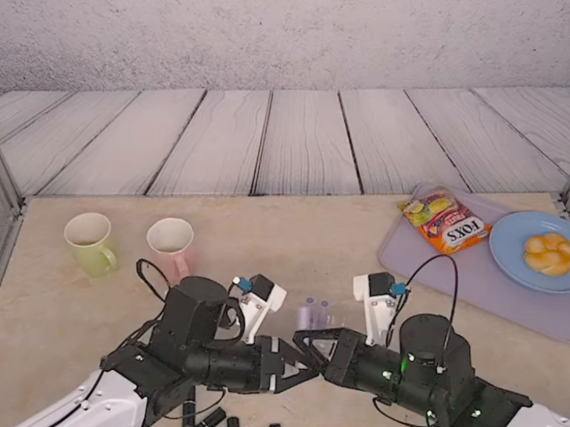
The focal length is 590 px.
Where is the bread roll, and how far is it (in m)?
(550, 254), 1.089 m
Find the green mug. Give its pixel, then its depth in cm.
(84, 233), 106.9 cm
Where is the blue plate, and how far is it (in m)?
(546, 253), 1.083 m
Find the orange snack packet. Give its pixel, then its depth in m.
(442, 220), 1.148 m
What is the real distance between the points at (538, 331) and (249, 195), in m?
0.620
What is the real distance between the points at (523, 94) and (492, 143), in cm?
12.1
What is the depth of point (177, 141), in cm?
116.3
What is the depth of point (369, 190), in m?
1.264
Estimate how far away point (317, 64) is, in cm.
103.8
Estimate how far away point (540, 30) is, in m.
0.991
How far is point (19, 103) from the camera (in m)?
1.097
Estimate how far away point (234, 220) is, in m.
1.209
